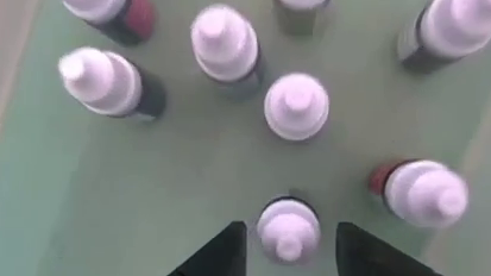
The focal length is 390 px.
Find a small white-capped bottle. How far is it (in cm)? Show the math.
Location: (224, 36)
Endpoints: (196, 59), (258, 42)
Span in the image = √((258 - 196)² + (59 - 42)²) = 64 px
True span ≈ 1.7 cm
Distance = focal length · true span / span in the image = 390 · 1.7 / 64 = 10.4 cm
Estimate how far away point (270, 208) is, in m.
0.112
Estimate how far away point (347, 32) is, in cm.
13.5
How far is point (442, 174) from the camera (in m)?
0.098
